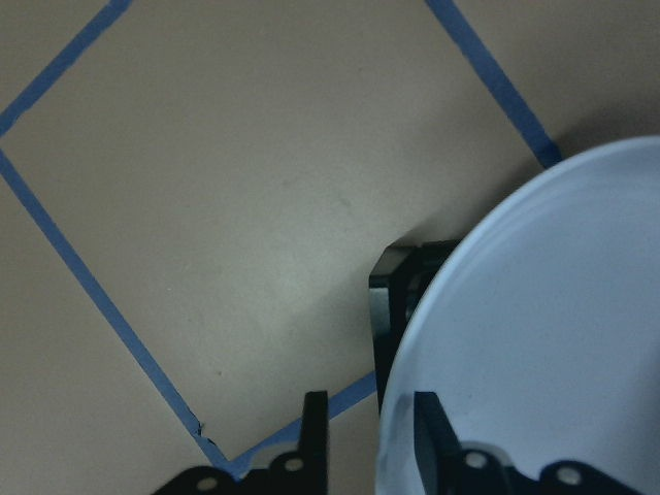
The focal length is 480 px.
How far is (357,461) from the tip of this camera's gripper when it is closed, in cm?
11.2

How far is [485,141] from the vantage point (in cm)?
22.1

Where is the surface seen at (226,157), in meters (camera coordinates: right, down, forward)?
(-0.055, -0.047, 0.246)

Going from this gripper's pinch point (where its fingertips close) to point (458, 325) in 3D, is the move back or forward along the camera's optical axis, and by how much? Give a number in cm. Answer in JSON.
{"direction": "forward", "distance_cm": 2.2}

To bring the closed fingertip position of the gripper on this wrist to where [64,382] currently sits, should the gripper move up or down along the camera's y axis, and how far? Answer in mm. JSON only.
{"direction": "down", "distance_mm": 22}

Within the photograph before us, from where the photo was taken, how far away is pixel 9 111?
264 mm

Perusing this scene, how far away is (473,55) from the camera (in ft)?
0.711

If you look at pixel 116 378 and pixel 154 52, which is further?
pixel 116 378

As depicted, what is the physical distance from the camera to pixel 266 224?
24.7 centimetres

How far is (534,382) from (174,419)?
0.195 m

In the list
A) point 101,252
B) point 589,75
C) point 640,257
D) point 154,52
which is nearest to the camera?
point 640,257

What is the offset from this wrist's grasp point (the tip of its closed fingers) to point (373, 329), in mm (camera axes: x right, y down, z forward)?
(2, -29, 7)

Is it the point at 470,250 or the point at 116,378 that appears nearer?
the point at 470,250

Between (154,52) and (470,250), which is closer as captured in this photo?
(470,250)

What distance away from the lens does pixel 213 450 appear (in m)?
0.272

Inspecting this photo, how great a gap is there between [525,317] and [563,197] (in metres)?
0.049

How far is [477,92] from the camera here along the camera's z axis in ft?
0.718

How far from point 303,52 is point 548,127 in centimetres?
11.9

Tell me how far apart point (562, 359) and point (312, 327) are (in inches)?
4.64

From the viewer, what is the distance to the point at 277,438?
264 mm

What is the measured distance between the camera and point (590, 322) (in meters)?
0.197

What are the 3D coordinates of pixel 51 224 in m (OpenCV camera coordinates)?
(-0.159, -0.014, 0.270)

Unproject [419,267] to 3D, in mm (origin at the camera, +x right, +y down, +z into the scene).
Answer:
(36, 8, 199)

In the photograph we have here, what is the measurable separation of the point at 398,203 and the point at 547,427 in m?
0.118

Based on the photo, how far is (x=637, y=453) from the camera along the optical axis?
20.5 centimetres

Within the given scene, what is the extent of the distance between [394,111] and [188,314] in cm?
15.2

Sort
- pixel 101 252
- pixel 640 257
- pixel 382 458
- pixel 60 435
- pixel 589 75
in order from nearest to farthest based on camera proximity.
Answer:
pixel 382 458 → pixel 640 257 → pixel 589 75 → pixel 101 252 → pixel 60 435
